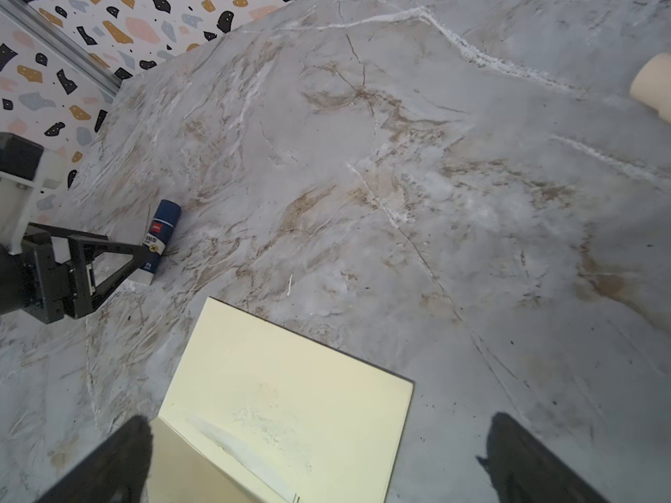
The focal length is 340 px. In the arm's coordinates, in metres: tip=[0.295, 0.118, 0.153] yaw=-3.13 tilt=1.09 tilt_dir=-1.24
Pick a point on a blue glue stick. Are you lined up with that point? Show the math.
Blue glue stick: at (169, 211)
Going straight down, the gripper lands at: (440, 443)
Offset right in the picture ≈ -0.277 m
Offset up in the picture ≈ 0.236 m
Picture right, in the arm's axes = (cos(yaw), sin(yaw)) = (cos(-3.13), sin(-3.13)) = (-1.000, -0.012)
Picture up, in the arm's axes = (-sin(yaw), cos(yaw)) = (0.012, -1.000)
Move = offset right × picture right + offset up × picture up = -0.277 × (-1.000, -0.012) + 0.236 × (0.012, -1.000) = (0.280, -0.233) m
Goal = tip + move = (0.295, 0.118) + (0.280, -0.233) = (0.575, -0.115) m
Distance to move = √(0.280² + (-0.233)²) = 0.364 m
Lined up (within 0.02 m)? 0.364 ≥ 0.02, so no
